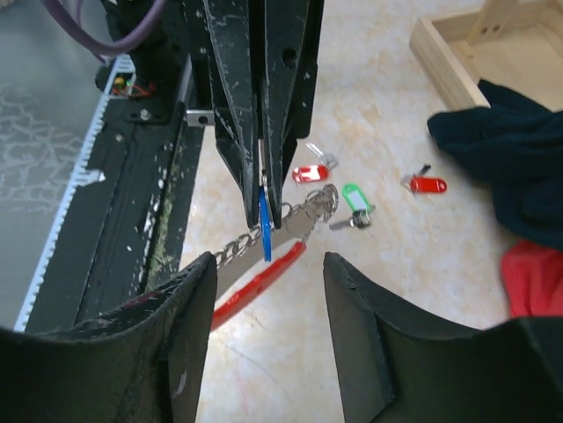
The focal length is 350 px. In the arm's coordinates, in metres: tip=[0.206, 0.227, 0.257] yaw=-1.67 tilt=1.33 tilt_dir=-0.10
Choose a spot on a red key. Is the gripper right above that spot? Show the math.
Red key: at (318, 172)
Spot straight below the gripper: (272, 263)
Error right in the image ≈ 0.057 m
Error up in the image ≈ 0.205 m
Image right, in the arm's axes = (cos(yaw), sin(yaw)) = (cos(-1.67), sin(-1.67)) = (-0.099, -0.995)
Image up, in the arm's axes = (-sin(yaw), cos(yaw)) = (0.995, -0.099)
Move = error right * image right + error up * image up = 0.057 * (-0.099, -0.995) + 0.205 * (0.995, -0.099) = (0.198, -0.077) m
Goal = tip + move = (0.206, 0.227) + (0.198, -0.077) = (0.404, 0.150) m
Distance to move = sqrt(0.198^2 + (-0.077)^2) = 0.212 m
Lined up (within 0.02 m)? 0.212 >= 0.02, so no
